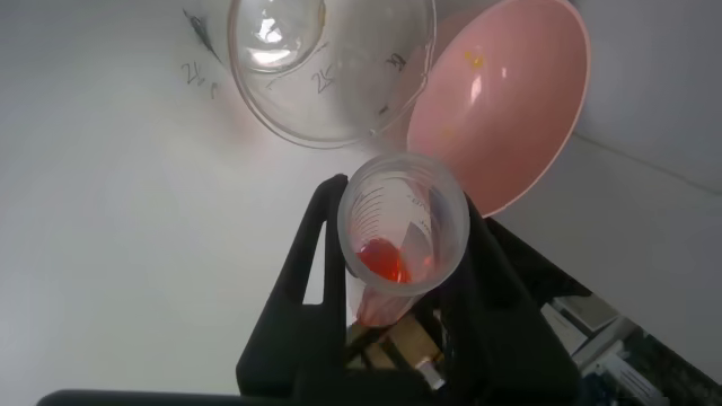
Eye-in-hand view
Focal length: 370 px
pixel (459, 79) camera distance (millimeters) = 283
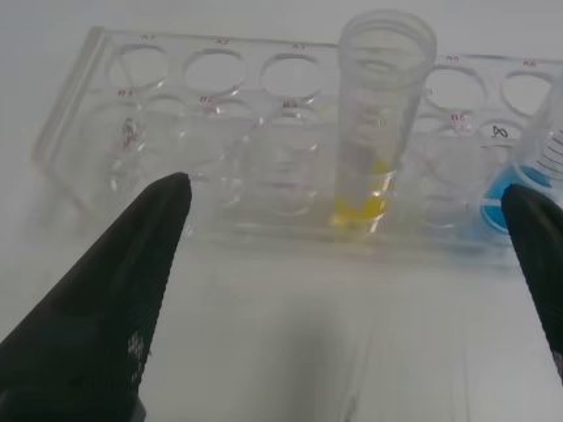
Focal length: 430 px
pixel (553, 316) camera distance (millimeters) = 88
